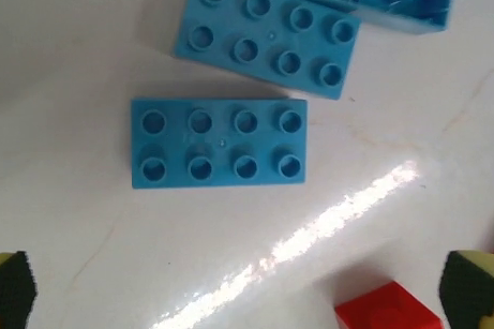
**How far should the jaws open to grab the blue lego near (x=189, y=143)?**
3.0 centimetres

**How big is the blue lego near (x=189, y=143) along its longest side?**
6.2 centimetres

